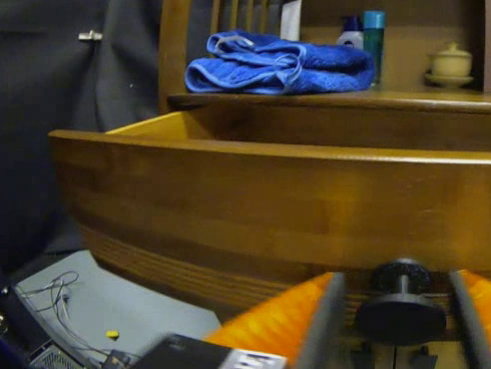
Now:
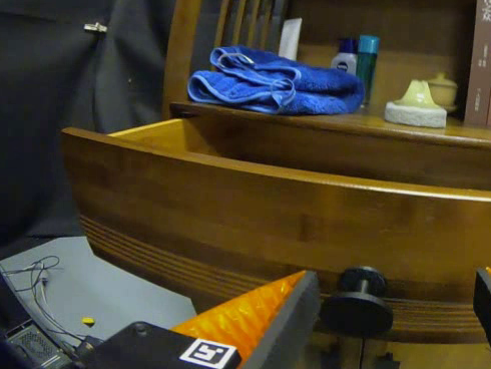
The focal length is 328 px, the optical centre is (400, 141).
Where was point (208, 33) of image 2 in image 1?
[203, 26]
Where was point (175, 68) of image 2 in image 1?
[170, 60]
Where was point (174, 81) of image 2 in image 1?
[170, 73]
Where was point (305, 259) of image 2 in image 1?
[330, 255]
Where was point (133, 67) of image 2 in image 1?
[134, 73]
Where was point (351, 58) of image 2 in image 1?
[357, 36]
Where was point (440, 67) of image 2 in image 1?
[451, 39]
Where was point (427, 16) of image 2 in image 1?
out of view
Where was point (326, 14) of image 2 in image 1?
out of view
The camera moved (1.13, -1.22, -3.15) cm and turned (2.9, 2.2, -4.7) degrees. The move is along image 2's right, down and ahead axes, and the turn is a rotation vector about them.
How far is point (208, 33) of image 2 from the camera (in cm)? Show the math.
In image 1: (203, 26)
Lens distortion: too large to triangulate
Depth by eye ≈ 87.4 cm
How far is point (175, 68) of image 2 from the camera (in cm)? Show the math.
In image 1: (170, 60)
Lens distortion: too large to triangulate
Depth by eye ≈ 31.6 cm
